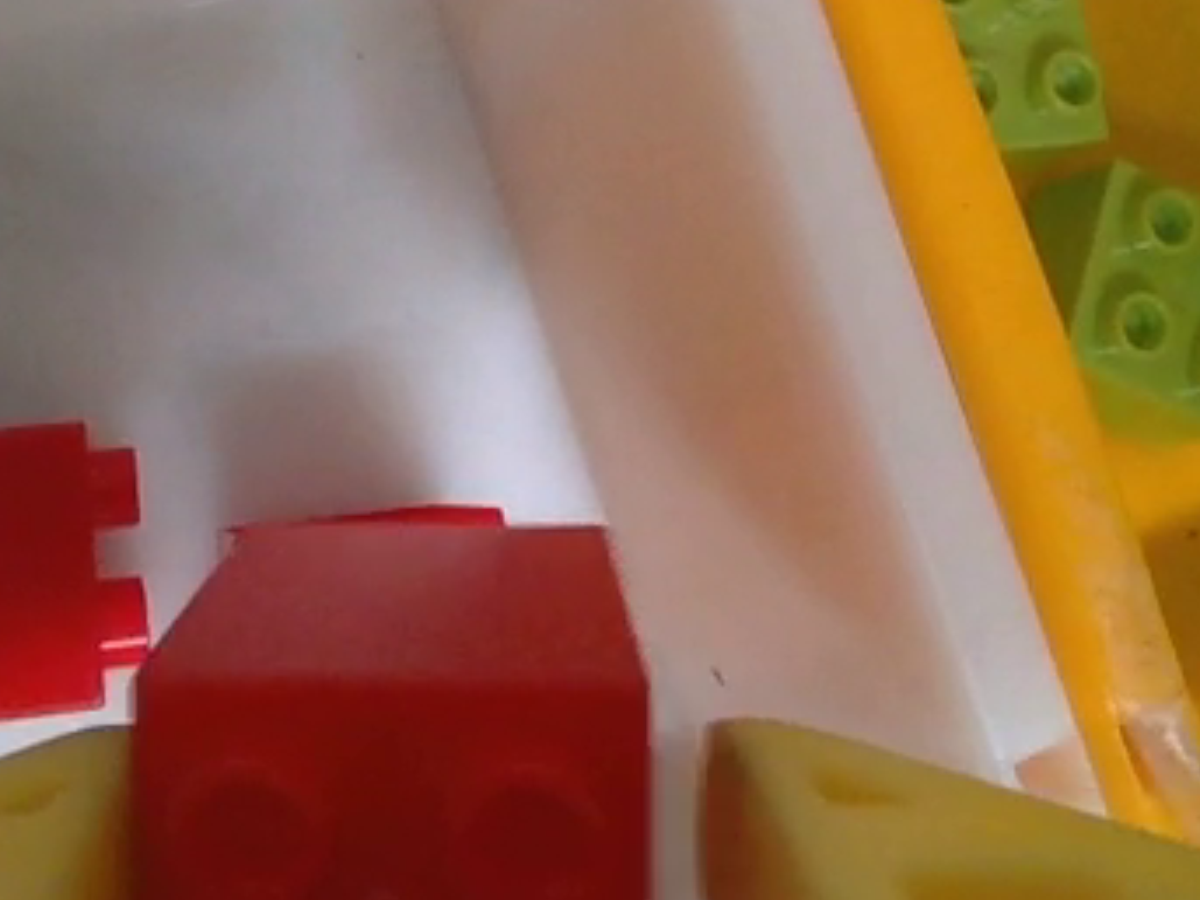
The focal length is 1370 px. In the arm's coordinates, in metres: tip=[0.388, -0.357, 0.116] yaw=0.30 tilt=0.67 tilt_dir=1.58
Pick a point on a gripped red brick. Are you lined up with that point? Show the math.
Gripped red brick: at (393, 828)
Where the gripper would land if it went straight down: (436, 785)
Error right in the image ≈ -0.007 m
Error up in the image ≈ 0.002 m
Image right, in the arm's axes = (cos(yaw), sin(yaw)) = (cos(0.30), sin(0.30)) = (0.955, 0.296)
Image up, in the arm's axes = (-sin(yaw), cos(yaw)) = (-0.296, 0.955)
Move = error right × image right + error up × image up = -0.007 × (0.955, 0.296) + 0.002 × (-0.296, 0.955) = (-0.007, 0.000) m
Goal = tip + move = (0.388, -0.357) + (-0.007, 0.000) = (0.381, -0.357) m
Distance to move = √((-0.007)² + 0.000²) = 0.007 m
Lined up (within 0.02 m)? 0.007 < 0.02, so yes
